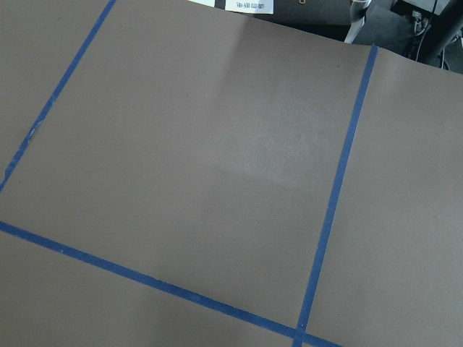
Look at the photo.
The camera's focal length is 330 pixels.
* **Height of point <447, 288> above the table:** 0.000 meters
